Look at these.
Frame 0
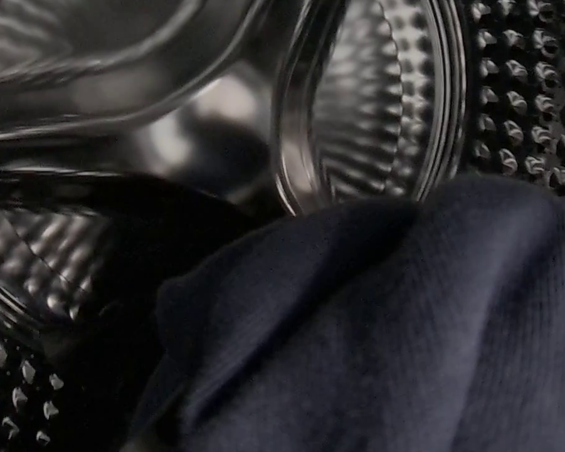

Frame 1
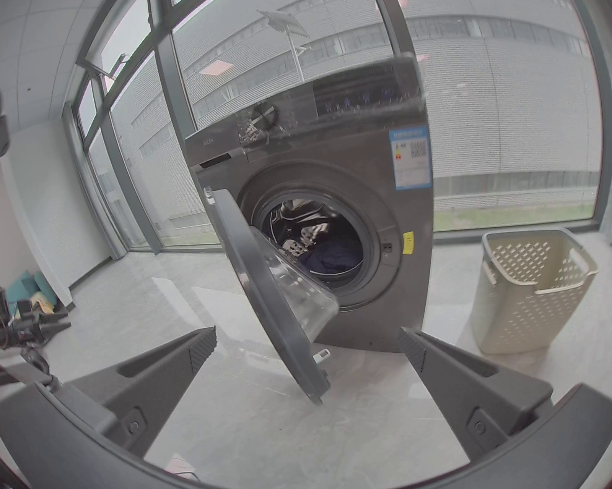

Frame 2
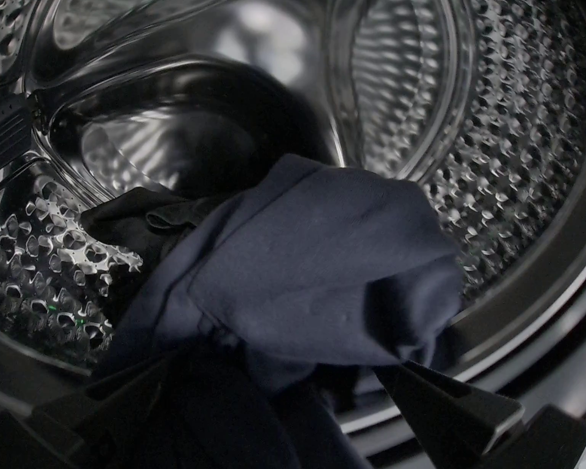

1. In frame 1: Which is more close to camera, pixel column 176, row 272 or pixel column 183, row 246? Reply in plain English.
Pretty sure it's pixel column 176, row 272.
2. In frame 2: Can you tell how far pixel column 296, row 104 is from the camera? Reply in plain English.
About 0.154 metres from the camera.
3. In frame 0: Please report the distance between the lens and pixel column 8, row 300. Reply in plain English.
Estimated at 0.227 metres.
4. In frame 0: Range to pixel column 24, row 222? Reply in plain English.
0.212 metres, roughly.
